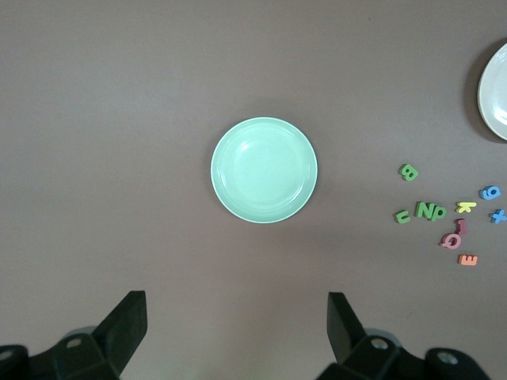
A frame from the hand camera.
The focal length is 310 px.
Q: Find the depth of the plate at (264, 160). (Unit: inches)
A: 23 inches
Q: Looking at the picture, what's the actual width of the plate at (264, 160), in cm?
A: 20 centimeters
